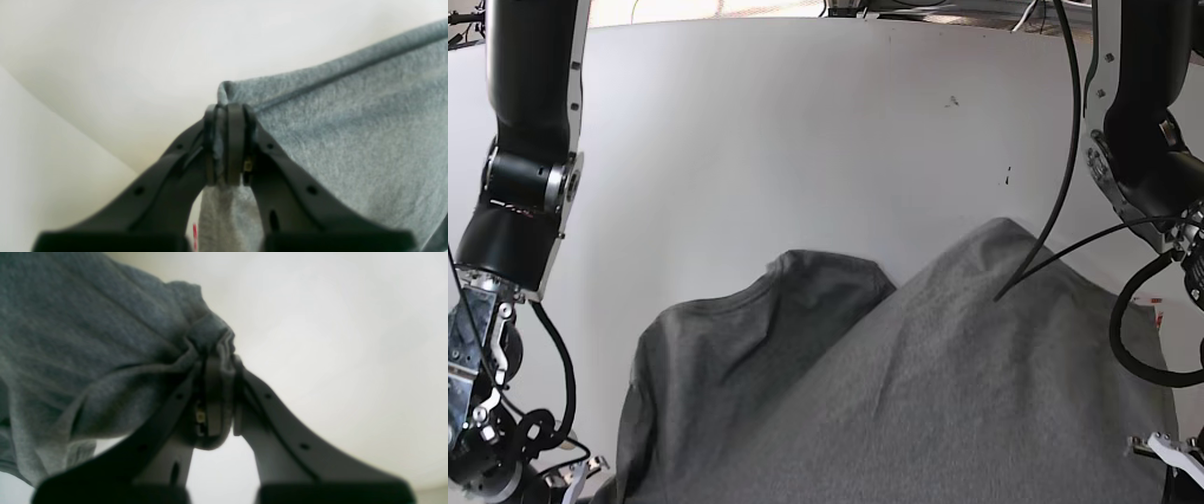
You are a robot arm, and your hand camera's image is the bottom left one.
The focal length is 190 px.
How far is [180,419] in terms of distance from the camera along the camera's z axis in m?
0.074

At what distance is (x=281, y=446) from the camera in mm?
61

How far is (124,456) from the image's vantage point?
0.054m

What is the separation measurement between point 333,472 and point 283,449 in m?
0.014

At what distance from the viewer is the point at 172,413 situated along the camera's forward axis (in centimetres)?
7.4

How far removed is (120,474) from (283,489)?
3.9 centimetres

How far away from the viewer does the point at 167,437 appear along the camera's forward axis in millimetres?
63

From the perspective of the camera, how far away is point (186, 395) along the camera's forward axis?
8.6 cm

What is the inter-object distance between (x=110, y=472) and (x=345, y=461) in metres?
0.064

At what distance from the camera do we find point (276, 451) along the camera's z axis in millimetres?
66

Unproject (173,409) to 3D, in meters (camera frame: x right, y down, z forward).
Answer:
(-0.021, 0.012, 0.077)

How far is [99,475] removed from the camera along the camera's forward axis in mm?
48

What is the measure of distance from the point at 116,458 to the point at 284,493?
0.045 meters

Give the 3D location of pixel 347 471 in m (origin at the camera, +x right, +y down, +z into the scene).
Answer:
(0.032, 0.025, 0.050)

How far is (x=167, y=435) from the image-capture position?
6.4 cm

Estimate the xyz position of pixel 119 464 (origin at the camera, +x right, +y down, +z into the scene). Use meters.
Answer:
(-0.028, 0.023, 0.052)
